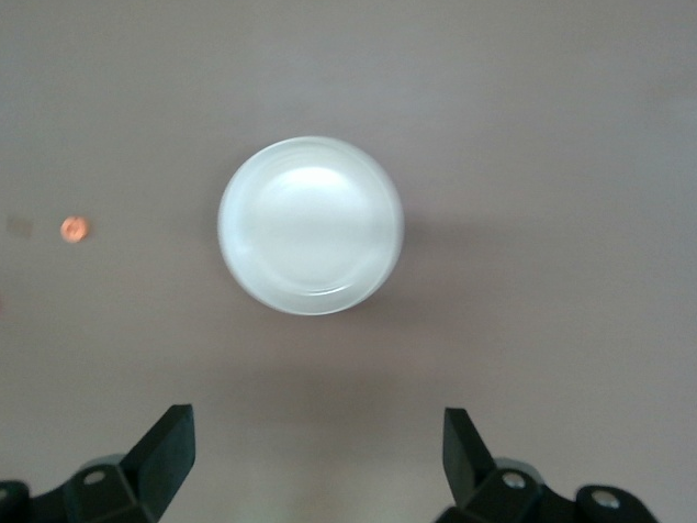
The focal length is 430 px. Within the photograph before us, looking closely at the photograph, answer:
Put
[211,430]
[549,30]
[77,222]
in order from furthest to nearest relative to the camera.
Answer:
[211,430], [77,222], [549,30]

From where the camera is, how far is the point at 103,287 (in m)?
0.514

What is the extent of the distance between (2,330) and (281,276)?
362mm

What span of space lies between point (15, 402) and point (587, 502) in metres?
0.680

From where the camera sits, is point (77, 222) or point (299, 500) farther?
point (299, 500)

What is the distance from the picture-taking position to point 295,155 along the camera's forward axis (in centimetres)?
46.6

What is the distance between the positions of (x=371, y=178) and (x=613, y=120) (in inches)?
10.67

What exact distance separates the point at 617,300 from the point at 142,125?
1.922 feet

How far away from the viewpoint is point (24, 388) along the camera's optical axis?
54.6 centimetres

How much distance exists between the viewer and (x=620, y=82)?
44.9cm

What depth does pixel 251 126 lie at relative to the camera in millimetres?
467

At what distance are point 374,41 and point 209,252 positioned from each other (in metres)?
0.298

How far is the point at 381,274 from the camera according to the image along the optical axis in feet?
1.570

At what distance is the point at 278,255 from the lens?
0.496 m

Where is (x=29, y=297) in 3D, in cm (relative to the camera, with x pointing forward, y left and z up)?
(51.8, 39.2, -4.4)

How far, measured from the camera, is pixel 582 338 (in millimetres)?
514

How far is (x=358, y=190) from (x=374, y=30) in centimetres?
16.7

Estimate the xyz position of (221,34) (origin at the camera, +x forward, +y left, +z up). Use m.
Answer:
(0.446, 0.134, 0.239)

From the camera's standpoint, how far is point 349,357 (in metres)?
0.527

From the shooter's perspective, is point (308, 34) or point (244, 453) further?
point (244, 453)

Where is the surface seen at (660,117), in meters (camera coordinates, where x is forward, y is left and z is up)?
(0.456, -0.339, 0.157)

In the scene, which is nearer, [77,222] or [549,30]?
[549,30]

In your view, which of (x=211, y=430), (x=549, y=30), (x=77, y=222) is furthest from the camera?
(x=211, y=430)
